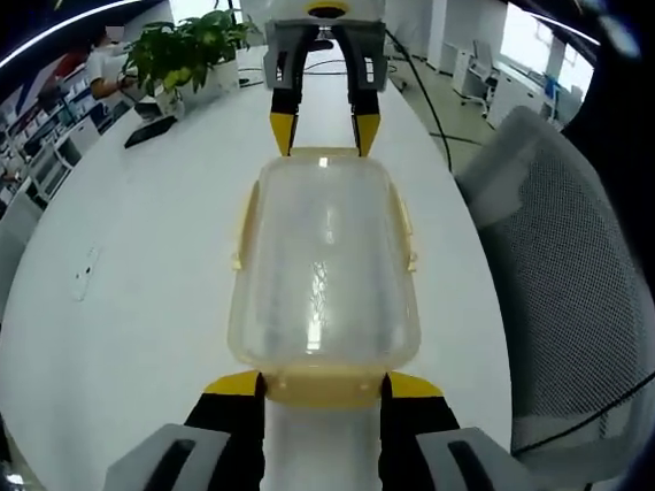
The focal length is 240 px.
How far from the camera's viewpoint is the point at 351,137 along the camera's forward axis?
0.390m

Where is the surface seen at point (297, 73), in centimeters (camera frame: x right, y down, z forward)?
(-2.4, -14.0, 16.0)

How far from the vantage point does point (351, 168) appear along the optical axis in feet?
0.575

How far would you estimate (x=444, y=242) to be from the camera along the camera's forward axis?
0.265 m

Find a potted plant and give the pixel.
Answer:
(184,45)

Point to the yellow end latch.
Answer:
(306, 385)

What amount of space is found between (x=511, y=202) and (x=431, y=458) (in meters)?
0.331

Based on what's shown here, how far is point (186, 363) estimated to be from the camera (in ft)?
0.615

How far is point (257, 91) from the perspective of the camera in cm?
56.2

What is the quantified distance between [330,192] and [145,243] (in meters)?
0.280

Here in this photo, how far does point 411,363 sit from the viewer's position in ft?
0.622

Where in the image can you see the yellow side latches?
[240, 224]

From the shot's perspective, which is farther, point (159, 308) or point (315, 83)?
point (315, 83)

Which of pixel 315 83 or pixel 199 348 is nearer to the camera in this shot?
pixel 199 348

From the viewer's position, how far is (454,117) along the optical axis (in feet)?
6.819

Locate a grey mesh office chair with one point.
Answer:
(568,288)

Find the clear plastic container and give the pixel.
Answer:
(326, 265)

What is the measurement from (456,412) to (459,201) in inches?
10.44

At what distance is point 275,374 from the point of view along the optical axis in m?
0.102

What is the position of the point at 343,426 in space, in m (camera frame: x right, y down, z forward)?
(0.013, 0.147, 0.160)

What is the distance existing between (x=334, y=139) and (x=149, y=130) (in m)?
0.533

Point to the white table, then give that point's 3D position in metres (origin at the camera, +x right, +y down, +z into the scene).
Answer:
(121,275), at (-0.284, 0.035, 0.244)
